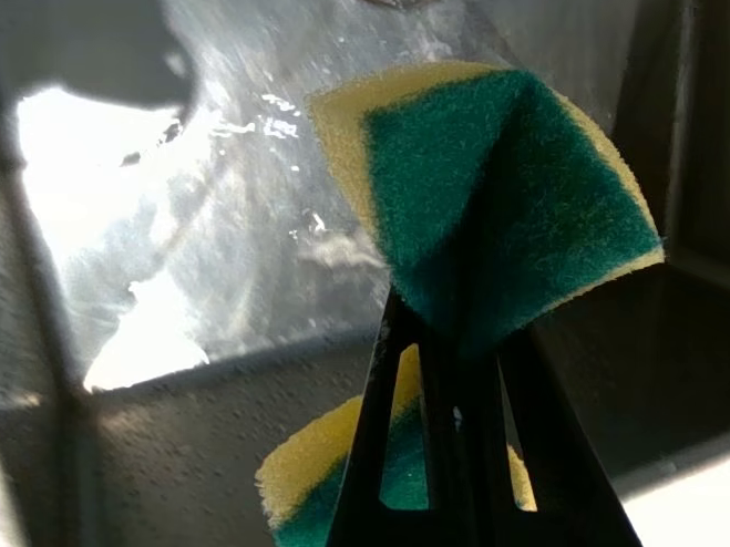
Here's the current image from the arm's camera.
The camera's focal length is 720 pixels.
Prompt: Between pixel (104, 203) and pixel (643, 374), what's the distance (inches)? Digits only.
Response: 13.1

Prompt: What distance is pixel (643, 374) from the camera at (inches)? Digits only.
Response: 17.2

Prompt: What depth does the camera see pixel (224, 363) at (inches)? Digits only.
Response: 18.0

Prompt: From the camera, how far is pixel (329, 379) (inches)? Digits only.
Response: 17.6

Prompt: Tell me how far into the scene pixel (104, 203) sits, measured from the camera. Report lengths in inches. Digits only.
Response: 15.9

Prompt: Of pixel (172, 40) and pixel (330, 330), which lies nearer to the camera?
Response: pixel (172, 40)

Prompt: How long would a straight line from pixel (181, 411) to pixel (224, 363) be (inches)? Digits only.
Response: 1.8

